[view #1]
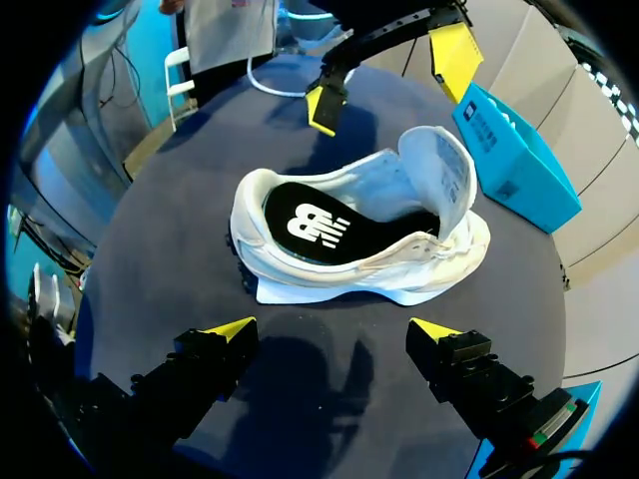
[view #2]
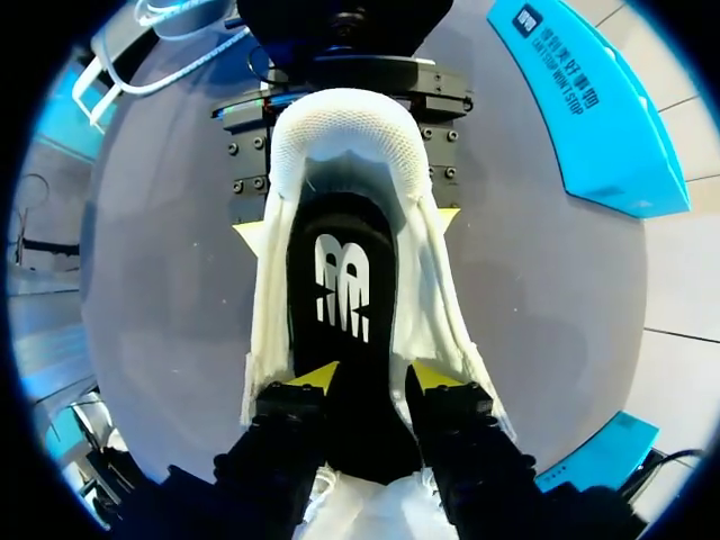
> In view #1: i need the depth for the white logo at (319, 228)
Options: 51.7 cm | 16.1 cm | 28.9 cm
16.1 cm
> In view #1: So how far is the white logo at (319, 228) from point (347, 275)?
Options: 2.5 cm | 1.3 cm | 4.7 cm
4.7 cm
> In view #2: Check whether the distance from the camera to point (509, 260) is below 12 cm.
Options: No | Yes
No
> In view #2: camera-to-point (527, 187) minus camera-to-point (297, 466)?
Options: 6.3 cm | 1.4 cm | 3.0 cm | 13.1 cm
13.1 cm
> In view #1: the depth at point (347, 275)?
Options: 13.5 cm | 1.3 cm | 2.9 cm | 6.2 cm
13.5 cm
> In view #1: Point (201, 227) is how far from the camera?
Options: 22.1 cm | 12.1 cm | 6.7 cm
22.1 cm
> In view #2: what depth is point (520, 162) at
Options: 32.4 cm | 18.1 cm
18.1 cm
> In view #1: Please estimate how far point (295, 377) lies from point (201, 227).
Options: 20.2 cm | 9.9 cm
20.2 cm
